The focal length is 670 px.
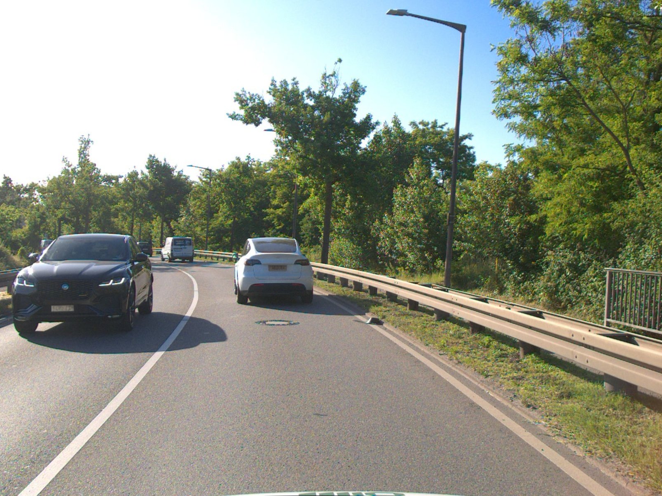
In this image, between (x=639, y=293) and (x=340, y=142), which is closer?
(x=639, y=293)

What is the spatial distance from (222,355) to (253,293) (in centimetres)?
669

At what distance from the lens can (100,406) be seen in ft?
20.6

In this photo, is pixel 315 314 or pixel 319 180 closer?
pixel 315 314

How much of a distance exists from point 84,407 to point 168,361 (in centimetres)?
241

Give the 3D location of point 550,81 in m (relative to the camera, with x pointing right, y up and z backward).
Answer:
(4.34, 3.15, -13.28)

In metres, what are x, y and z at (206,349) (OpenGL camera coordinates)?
(-1.79, -1.39, -9.60)

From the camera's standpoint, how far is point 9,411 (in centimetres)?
616

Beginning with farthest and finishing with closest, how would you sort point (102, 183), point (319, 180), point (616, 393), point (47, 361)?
point (102, 183)
point (319, 180)
point (47, 361)
point (616, 393)

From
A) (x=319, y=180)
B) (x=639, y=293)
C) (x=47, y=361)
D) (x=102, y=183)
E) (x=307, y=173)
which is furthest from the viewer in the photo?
(x=102, y=183)

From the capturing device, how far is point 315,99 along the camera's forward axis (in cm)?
2739

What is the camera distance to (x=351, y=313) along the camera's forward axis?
14.5 m

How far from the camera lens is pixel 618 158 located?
15.0 meters

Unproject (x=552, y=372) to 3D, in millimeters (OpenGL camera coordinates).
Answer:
(2369, -1271, -7211)

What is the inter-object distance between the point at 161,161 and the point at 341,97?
50290 millimetres

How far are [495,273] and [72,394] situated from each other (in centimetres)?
1495

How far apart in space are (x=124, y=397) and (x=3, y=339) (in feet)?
16.1

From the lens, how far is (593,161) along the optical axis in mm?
15182

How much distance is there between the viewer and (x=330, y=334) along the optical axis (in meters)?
11.2

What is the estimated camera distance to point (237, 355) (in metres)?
9.07

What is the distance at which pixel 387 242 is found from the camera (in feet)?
115

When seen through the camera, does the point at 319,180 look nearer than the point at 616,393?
No

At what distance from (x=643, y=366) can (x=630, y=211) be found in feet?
29.5
